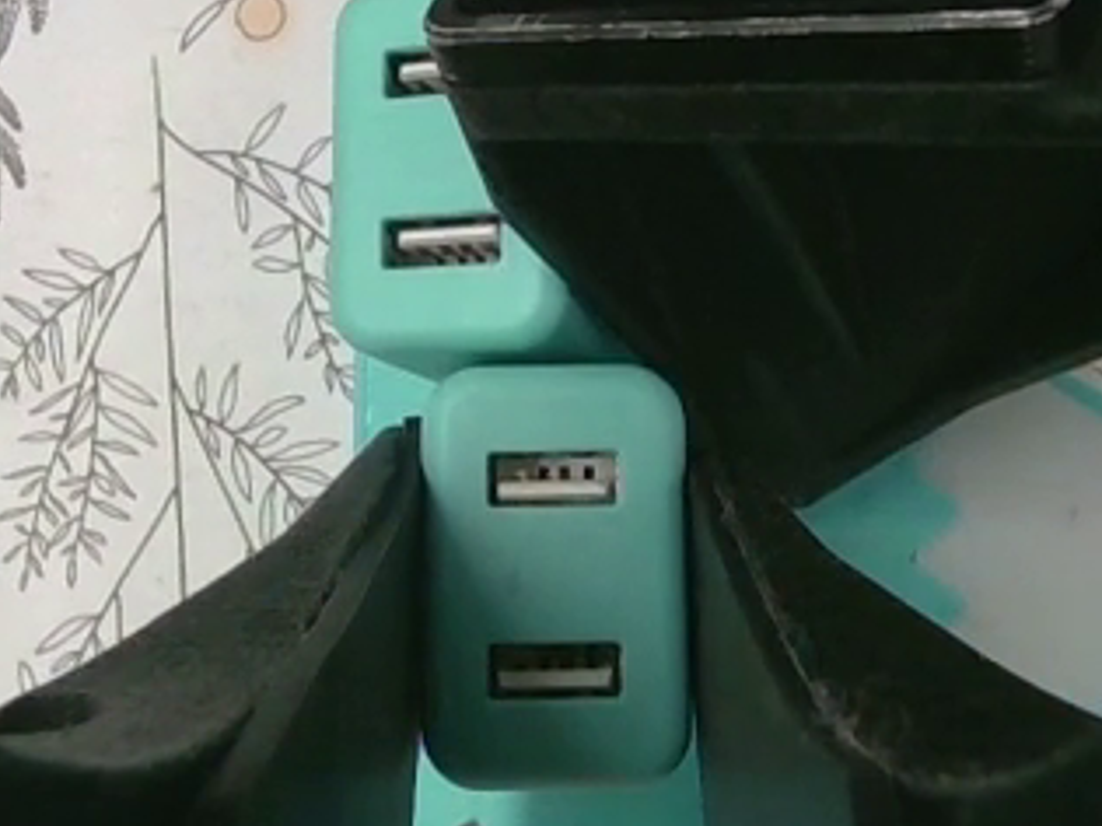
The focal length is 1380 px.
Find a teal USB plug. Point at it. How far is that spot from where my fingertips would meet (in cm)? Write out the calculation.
Where the fingertips would meet: pixel (561, 469), depth ≈ 14.9 cm
Teal USB plug: pixel (551, 463), depth ≈ 12.9 cm
Forward = object depth - fingertip depth = 12.9 - 14.9 = -2.0 cm
Right of the fingertips ≈ -0.1 cm
Down from the fingertips ≈ -0.3 cm
Total distance = √(forward² + right² + down²) = √((-2.0)² + (-0.1)² + (-0.3)²) = 2.0 cm
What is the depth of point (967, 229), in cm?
12.4
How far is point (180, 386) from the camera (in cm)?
21.5
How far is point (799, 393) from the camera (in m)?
0.148
